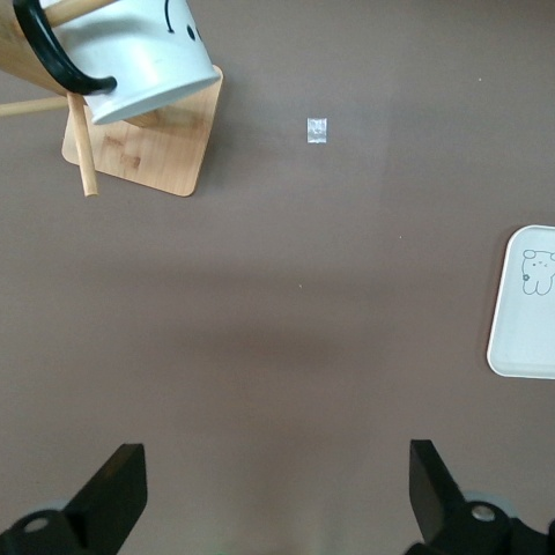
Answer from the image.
### How far is the wooden peg located at (78,115) from where the fingertips are (inches)?
approx. 11.4 in

### How far is the cup from where the fingertips are (inches)?
approx. 9.8 in

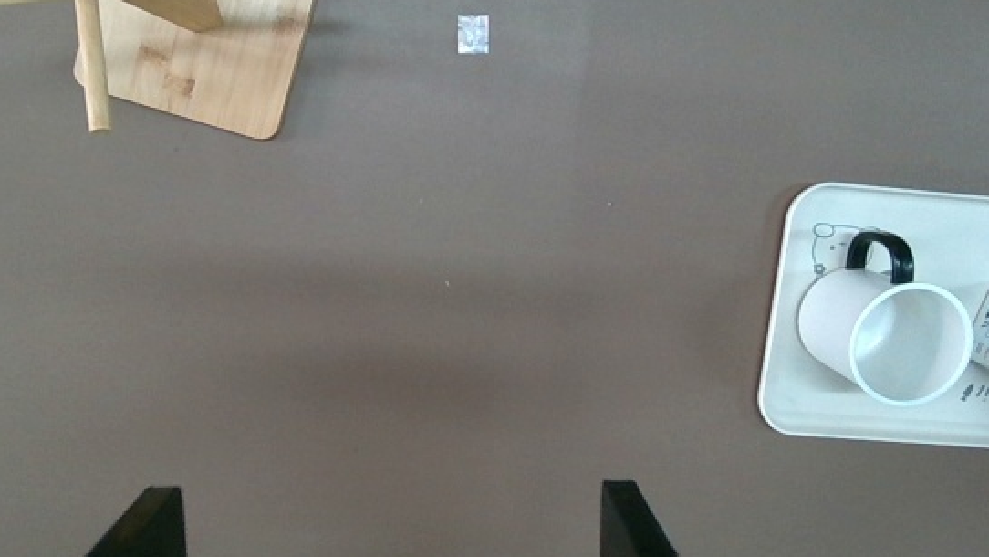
### How far is the wooden peg located at (93,59) from where the fingertips are (inches)?
approx. 10.0 in

